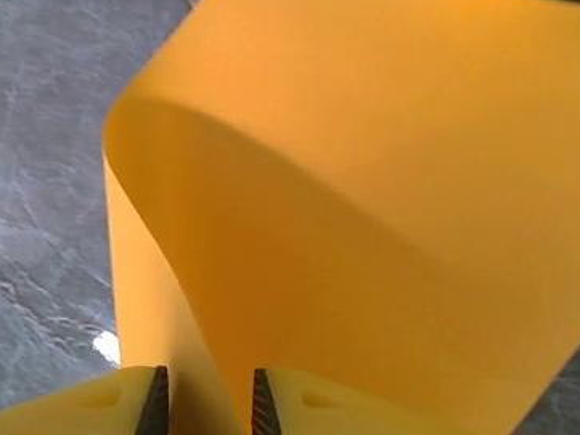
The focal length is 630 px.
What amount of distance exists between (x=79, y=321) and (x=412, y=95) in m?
0.087

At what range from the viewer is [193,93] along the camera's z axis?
13.1cm

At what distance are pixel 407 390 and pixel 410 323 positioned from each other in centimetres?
1.2

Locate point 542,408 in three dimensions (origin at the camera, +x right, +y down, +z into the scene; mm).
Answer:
(40, 31, 110)

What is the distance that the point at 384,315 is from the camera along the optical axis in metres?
0.117

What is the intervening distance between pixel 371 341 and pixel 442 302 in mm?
14

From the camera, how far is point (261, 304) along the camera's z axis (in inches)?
4.88

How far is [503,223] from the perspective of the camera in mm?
111

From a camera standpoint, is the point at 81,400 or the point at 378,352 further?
the point at 378,352

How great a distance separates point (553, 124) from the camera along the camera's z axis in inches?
4.28

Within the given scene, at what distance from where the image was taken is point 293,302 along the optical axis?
12.2cm

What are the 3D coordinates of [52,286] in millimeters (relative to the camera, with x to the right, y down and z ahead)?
(-56, 16, 143)

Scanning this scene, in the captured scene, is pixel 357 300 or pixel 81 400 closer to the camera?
pixel 81 400

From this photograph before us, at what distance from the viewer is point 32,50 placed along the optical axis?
14.7 centimetres

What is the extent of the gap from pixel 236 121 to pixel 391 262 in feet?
0.135

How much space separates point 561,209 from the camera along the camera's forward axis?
0.356ft

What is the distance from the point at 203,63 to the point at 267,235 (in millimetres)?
39

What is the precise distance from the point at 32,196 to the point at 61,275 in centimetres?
2.1

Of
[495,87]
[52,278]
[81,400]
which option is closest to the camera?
[81,400]

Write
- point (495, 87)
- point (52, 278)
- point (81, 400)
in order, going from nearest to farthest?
point (81, 400) → point (495, 87) → point (52, 278)

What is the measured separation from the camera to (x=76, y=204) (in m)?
0.142

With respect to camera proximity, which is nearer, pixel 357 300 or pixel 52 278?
pixel 357 300

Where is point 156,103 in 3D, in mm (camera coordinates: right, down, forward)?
(-29, -25, 133)
